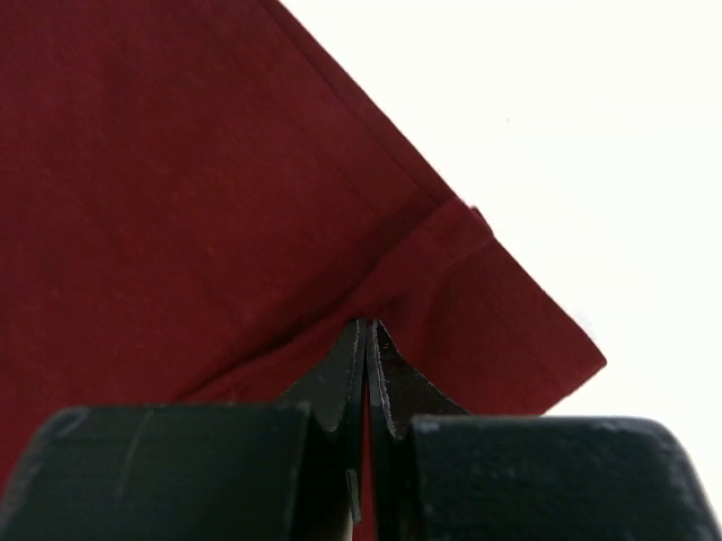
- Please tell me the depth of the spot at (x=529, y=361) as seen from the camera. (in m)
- about 0.180 meters
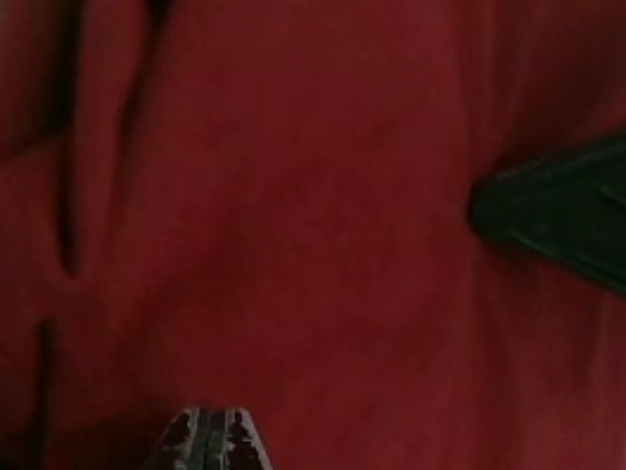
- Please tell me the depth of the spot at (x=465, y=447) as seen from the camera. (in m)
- about 0.240 meters
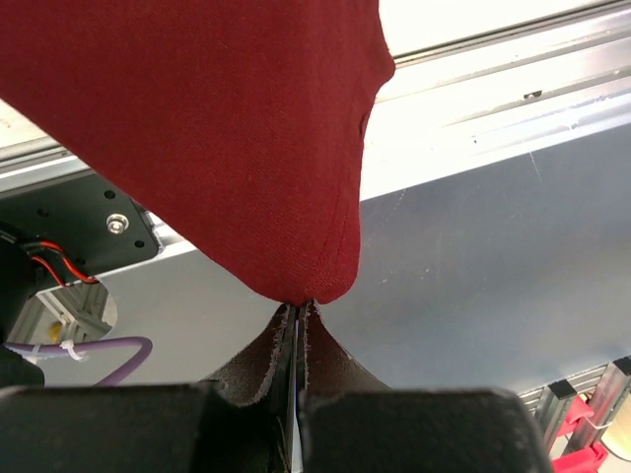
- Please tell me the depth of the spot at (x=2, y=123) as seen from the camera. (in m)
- about 0.204 meters
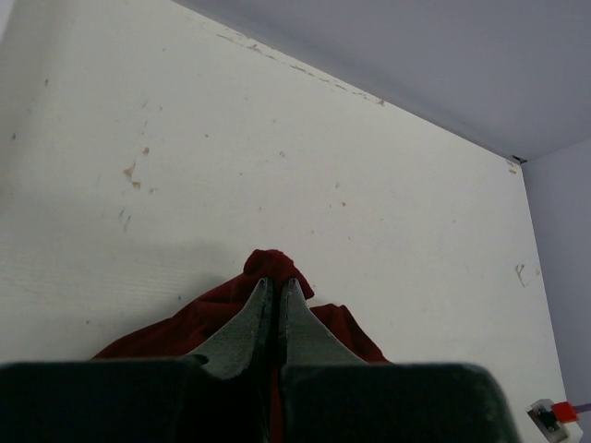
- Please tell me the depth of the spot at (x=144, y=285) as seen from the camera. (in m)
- about 0.332 meters
